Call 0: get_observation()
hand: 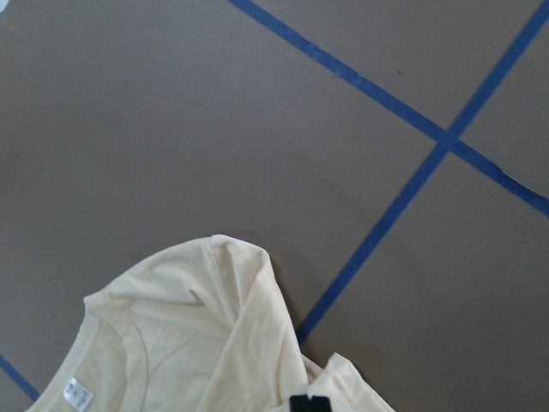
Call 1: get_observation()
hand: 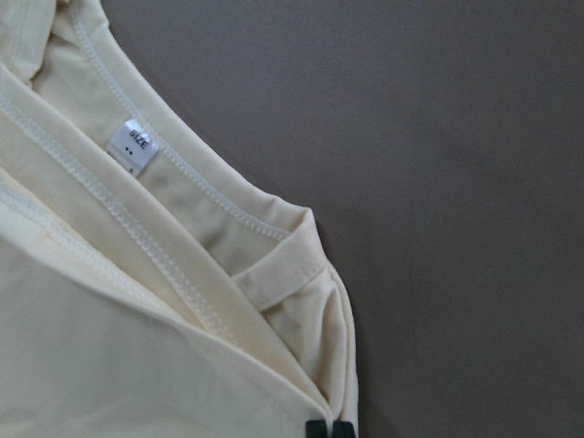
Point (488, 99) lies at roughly 16 centimeters from the camera.
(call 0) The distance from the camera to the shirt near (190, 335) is 32 centimeters.
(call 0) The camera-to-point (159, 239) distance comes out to 34 centimeters.
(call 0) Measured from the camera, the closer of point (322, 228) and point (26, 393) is point (322, 228).
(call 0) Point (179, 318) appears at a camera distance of 33 centimeters.
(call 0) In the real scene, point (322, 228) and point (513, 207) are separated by 13 centimeters, point to point.
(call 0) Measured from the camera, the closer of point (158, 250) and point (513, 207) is point (513, 207).
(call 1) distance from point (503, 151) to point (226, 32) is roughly 12 centimeters
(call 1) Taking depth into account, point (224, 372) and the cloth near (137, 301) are 5 centimeters apart.
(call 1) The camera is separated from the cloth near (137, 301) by 18 centimeters.
